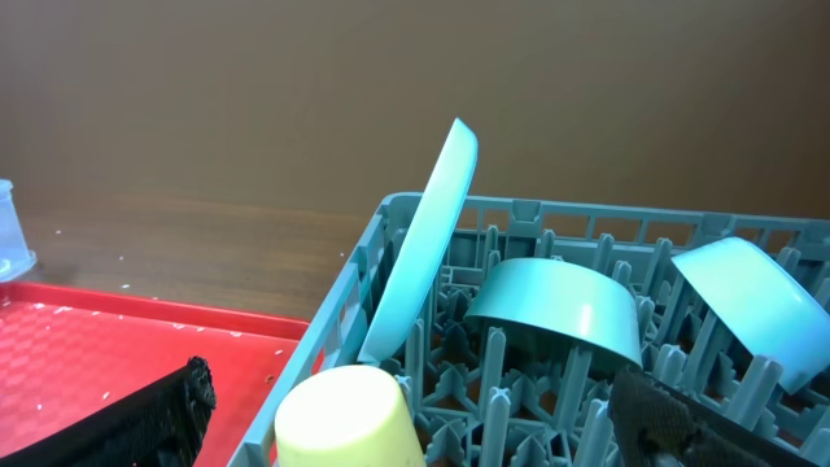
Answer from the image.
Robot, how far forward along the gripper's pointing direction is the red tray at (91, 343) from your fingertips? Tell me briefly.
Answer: Looks like 22.7 centimeters.
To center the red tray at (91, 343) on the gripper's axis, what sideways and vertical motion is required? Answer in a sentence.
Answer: It's 29.1 centimeters left and 17.7 centimeters down.
